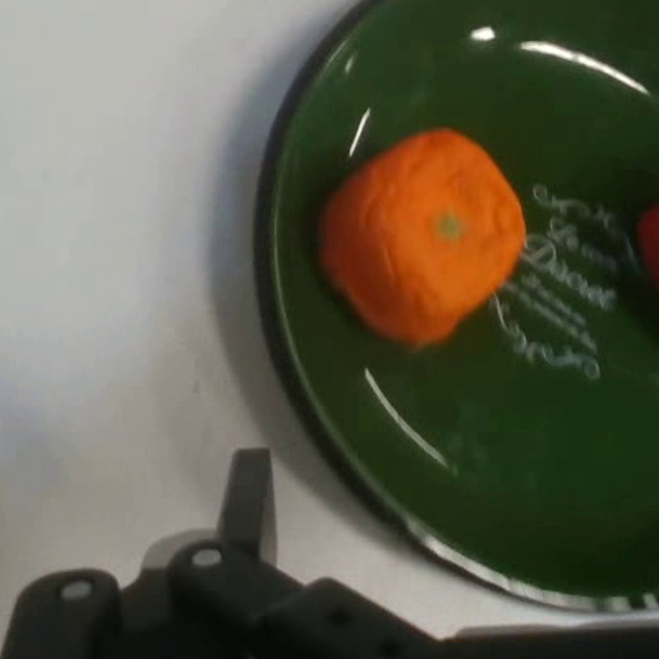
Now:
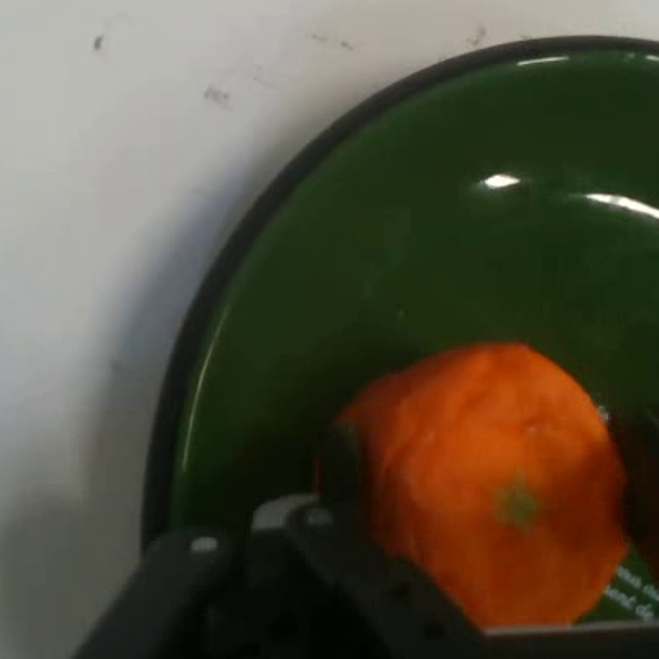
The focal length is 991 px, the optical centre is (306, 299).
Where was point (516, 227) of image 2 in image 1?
[502, 69]
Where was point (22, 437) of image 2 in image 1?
[174, 180]
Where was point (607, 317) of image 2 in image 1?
[561, 135]
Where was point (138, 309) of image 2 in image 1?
[247, 107]
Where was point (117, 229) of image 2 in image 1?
[234, 54]
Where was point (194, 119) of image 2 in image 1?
out of view
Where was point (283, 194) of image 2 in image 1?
[344, 30]
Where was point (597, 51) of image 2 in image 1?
out of view
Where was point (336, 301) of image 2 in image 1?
[375, 109]
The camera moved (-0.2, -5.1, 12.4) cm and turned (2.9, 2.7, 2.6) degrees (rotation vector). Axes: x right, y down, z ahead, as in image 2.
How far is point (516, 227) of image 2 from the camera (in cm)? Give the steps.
Same point in image 1: (502, 69)
Lens distortion: small
Corrected for the turn = (502, 69) rotated by (-2.9, -2.7, -2.6) degrees = (443, 115)
Disparity in y = 115 - 227 = -112 px
Pixels from centre = 115 - 299 = -184 px
Depth = (focal length * move down - pixels from centre * move ahead) / disparity = (991 * (-5.1) - (-184) * 12.4) / (-112) = (-5054.1 - (-2281.6)) / (-112) = -2772.5 / (-112) = 24.8 cm
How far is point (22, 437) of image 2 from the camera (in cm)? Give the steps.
Same point in image 1: (174, 180)
Lens distortion: small
Corrected for the turn = (174, 180) rotated by (-2.9, -2.7, -2.6) degrees = (123, 237)
Disparity in y = 237 - 437 = -200 px
Pixels from centre = 237 - 299 = -62 px
Depth = (focal length * move down - pixels from centre * move ahead) / disparity = (991 * (-5.1) - (-62) * 12.4) / (-200) = (-5054.1 - (-768.8)) / (-200) = -4285.3 / (-200) = 21.4 cm
